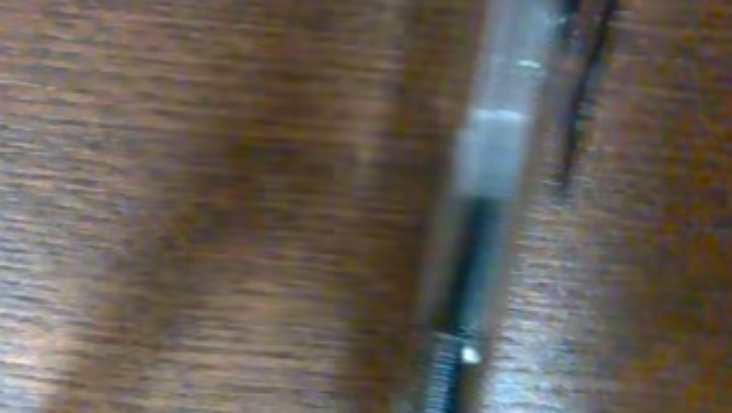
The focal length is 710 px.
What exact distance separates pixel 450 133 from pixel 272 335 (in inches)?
1.32

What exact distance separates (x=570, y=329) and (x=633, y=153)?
0.078 feet

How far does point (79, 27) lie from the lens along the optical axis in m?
0.075

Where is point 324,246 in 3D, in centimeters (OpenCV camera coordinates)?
(-0.5, 0.5, 8.6)

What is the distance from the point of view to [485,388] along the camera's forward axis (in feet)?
0.314

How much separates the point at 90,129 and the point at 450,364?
2.13 inches

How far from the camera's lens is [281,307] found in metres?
0.089

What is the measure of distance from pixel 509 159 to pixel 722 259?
0.031 metres

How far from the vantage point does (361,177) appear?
0.084 m

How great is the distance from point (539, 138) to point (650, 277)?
0.024 m

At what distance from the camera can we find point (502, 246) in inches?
3.54

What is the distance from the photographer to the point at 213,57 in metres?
0.078

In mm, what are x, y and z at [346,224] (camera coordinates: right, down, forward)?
(-3, 2, 86)

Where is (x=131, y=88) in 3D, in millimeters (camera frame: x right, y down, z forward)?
(-27, -13, 78)

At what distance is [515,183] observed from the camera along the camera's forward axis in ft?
0.287

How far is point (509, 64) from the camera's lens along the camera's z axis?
82 millimetres

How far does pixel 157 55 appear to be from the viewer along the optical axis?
0.077 metres

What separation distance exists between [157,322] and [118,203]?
0.054ft
